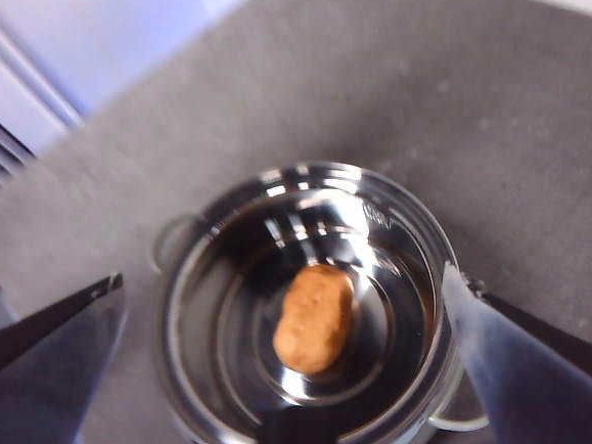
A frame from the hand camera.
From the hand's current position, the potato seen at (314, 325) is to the right.
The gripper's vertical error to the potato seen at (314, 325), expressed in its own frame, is 6 in down.
